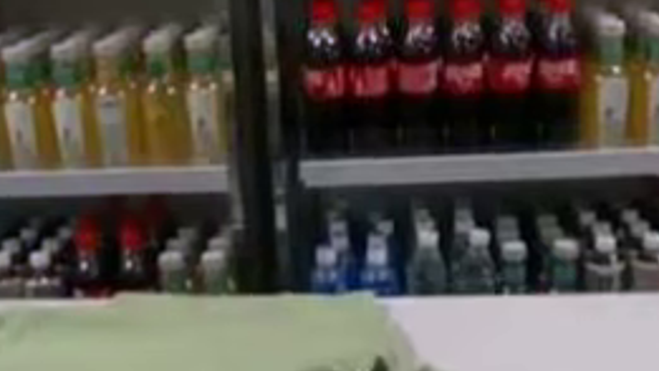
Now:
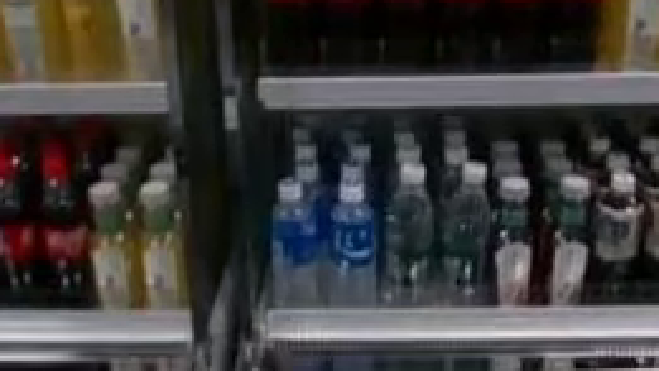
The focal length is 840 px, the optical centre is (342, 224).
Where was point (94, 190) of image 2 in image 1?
[162, 257]
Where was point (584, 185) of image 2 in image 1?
[573, 247]
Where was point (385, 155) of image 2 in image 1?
[404, 227]
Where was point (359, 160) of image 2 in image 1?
[383, 231]
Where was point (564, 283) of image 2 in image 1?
hidden
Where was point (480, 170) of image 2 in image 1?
[485, 235]
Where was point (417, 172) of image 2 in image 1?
[432, 237]
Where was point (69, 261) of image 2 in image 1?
hidden
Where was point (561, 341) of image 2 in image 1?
out of view
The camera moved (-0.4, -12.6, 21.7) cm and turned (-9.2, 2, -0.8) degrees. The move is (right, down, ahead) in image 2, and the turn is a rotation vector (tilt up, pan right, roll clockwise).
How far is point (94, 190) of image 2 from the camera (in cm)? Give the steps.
Same point in image 1: (162, 257)
Lens distortion: small
Corrected for the turn = (162, 257) rotated by (9.2, -2, 0.8) degrees = (130, 119)
Disparity in y = 119 − 190 = -71 px
Pixels from centre = 119 − 224 = -105 px
Depth = (focal length × move down − pixels from centre × move ahead) / disparity = (840 × (-12.6) − (-105) × 21.7) / (-71) = (-10584 − (-2278.5)) / (-71) = -8305.5 / (-71) = 117.0 cm
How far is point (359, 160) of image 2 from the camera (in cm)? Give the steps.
Same point in image 1: (383, 231)
Lens distortion: small
Corrected for the turn = (383, 231) rotated by (9.2, -2, 0.8) degrees = (355, 96)
Disparity in y = 96 − 160 = -64 px
Pixels from centre = 96 − 224 = -128 px
Depth = (focal length × move down − pixels from centre × move ahead) / disparity = (840 × (-12.6) − (-128) × 21.7) / (-64) = (-10584 − (-2777.6)) / (-64) = -7806.4 / (-64) = 122.0 cm
